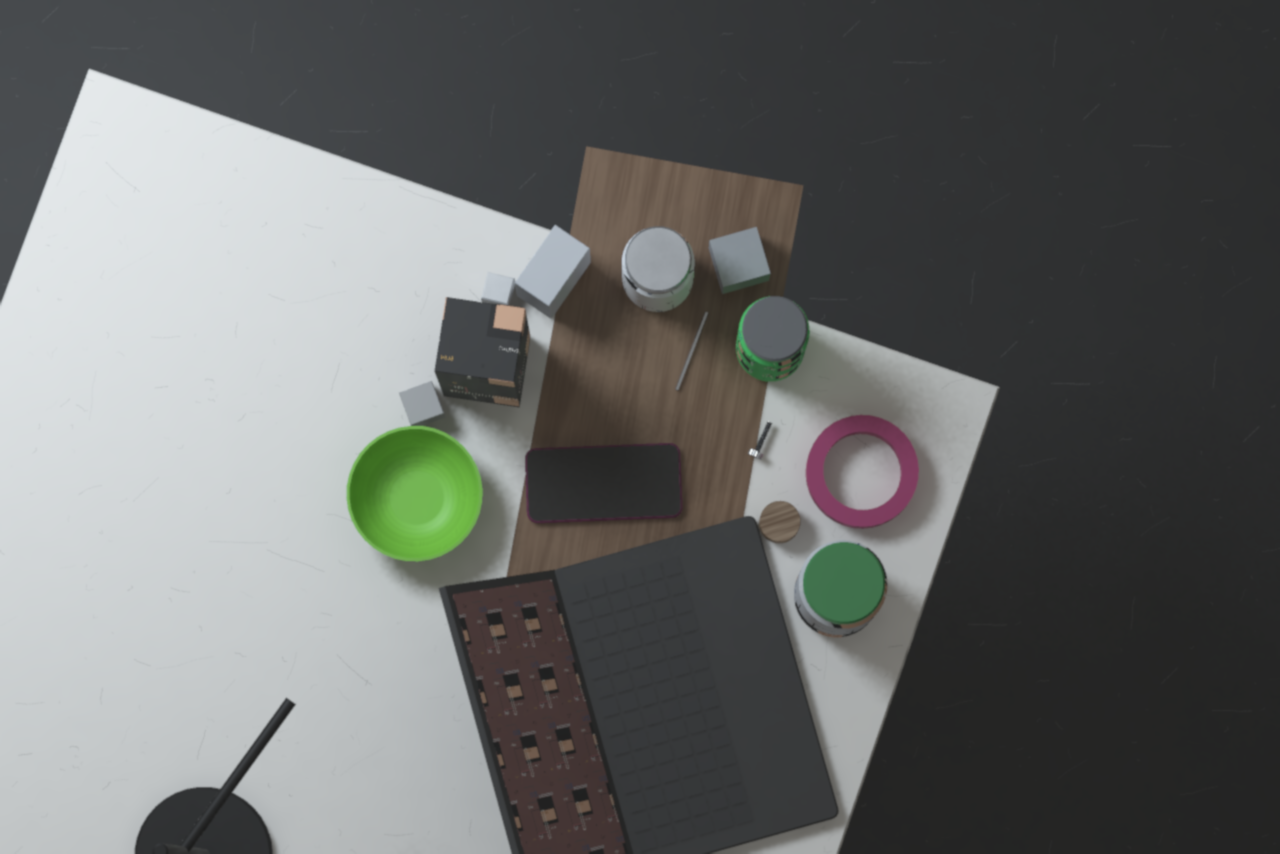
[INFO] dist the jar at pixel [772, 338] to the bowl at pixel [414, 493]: 39cm
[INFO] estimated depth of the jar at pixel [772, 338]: 386cm
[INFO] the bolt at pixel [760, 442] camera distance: 398cm
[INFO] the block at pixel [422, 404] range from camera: 396cm
